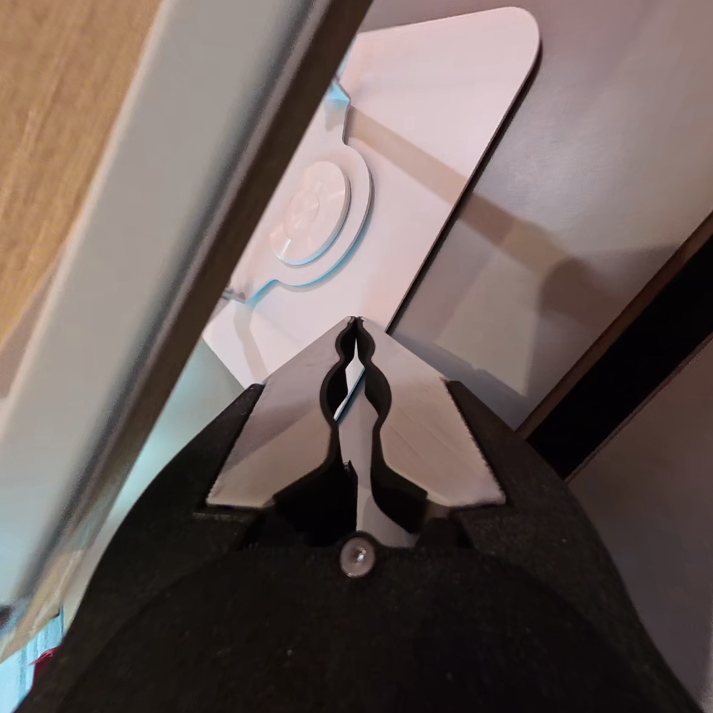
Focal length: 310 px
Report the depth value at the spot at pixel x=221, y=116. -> 4.2 cm.
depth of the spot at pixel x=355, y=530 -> 14.1 cm.
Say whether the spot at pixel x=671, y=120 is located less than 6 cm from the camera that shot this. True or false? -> False.
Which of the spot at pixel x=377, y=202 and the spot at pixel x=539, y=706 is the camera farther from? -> The spot at pixel x=377, y=202.
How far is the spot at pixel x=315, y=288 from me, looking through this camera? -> 18.2 cm.
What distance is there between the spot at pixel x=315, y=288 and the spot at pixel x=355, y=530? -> 12.6 cm.
